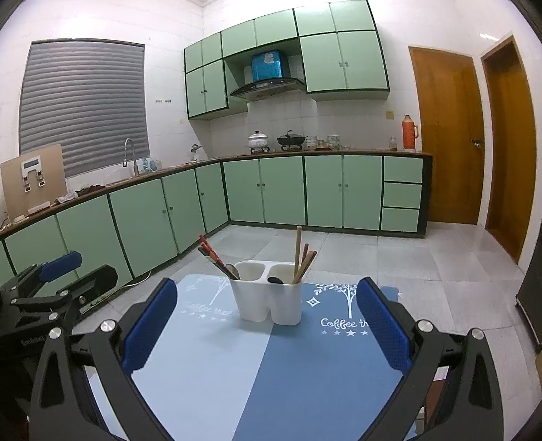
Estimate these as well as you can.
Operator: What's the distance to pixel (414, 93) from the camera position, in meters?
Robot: 1.691m
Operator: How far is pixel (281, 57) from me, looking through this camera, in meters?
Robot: 1.951m
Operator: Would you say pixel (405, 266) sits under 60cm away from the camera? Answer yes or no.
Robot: no
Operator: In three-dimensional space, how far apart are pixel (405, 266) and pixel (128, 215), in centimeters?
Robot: 209.7cm
